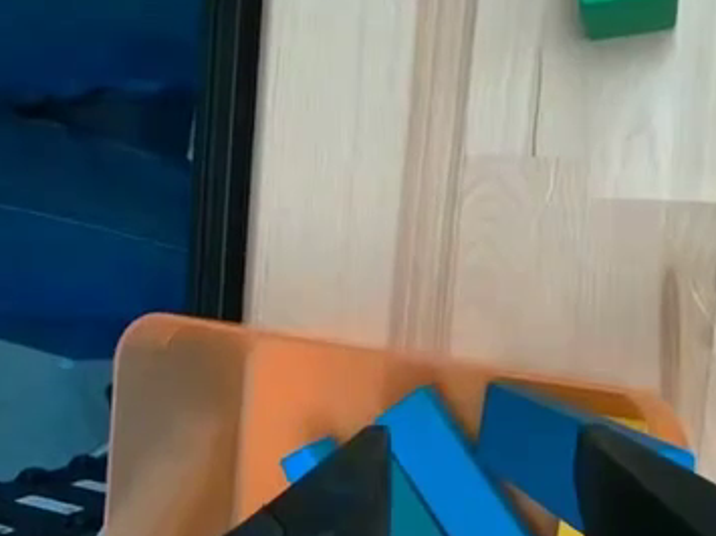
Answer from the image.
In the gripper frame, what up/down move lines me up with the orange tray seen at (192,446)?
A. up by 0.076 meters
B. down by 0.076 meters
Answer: B.
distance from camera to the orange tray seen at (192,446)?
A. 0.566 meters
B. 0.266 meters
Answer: B.
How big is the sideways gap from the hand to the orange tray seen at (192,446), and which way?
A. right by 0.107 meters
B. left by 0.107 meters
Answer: B.
